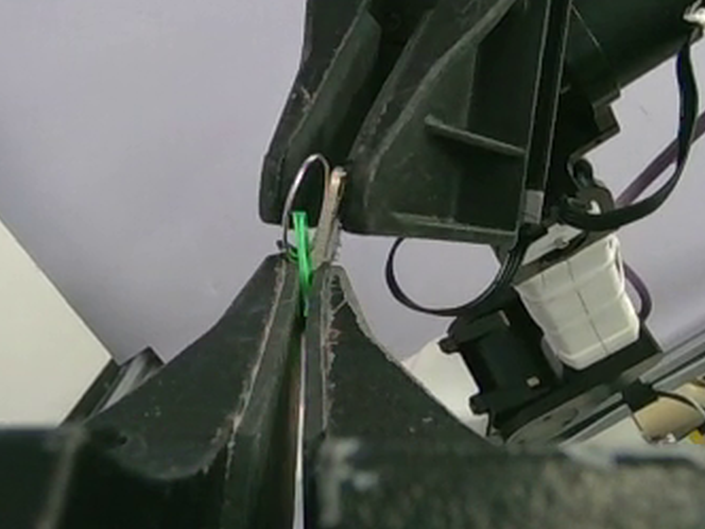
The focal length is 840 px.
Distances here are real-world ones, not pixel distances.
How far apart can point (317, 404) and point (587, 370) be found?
0.497 metres

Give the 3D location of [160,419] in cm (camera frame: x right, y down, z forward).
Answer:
(-1.8, 1.5, 8.1)

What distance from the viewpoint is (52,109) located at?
2.589ft

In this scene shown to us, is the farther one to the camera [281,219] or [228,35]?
[228,35]

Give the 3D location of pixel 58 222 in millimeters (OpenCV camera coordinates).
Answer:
(-294, -43, 826)

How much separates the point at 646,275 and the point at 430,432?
77.9 cm

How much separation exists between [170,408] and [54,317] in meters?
0.741

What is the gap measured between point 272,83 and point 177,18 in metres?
0.108

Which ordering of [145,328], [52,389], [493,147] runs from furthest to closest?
1. [145,328]
2. [52,389]
3. [493,147]

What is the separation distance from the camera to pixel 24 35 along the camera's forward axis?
76.7 centimetres

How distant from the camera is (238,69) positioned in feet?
2.518

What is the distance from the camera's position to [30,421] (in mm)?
678

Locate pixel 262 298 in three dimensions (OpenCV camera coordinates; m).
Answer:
(-0.013, 0.005, 0.121)

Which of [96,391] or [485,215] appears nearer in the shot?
[485,215]

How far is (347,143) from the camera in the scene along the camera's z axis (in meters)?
0.183

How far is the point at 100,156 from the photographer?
802mm

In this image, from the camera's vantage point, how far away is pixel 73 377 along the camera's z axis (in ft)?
2.484

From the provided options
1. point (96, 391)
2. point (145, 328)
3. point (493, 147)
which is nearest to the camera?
point (493, 147)

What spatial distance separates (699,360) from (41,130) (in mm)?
667

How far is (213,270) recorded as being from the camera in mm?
836

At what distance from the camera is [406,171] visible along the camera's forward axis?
17.5cm

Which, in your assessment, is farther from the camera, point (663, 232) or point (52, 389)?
point (663, 232)

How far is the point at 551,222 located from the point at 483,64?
14.9 cm
